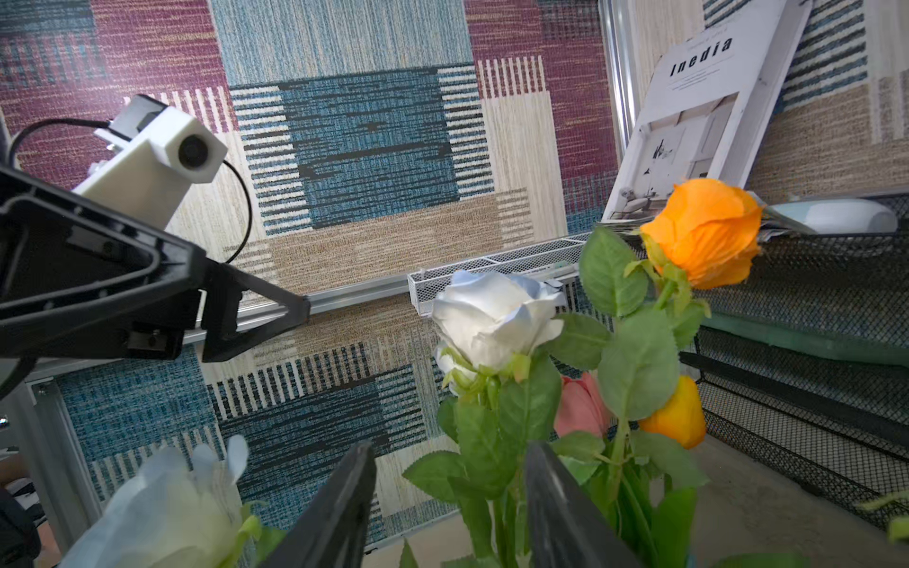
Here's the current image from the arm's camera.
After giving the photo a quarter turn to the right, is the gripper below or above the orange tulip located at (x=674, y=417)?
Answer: Above.
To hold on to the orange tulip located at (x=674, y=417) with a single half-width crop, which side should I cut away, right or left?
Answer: Left.
